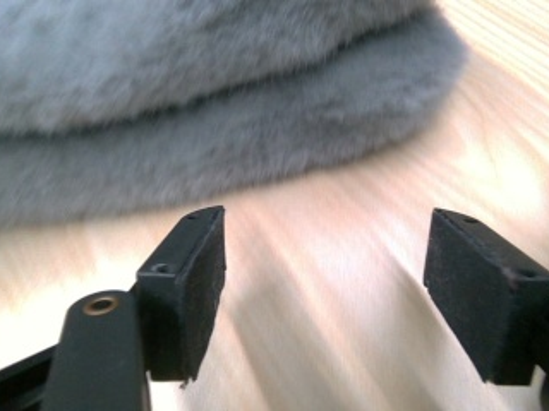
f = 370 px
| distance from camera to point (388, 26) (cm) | 12.7 |
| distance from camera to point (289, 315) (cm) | 11.2 |
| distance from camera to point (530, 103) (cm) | 14.6 |
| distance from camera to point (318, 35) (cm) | 11.6 |
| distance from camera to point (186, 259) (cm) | 7.1 |
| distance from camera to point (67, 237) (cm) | 13.1 |
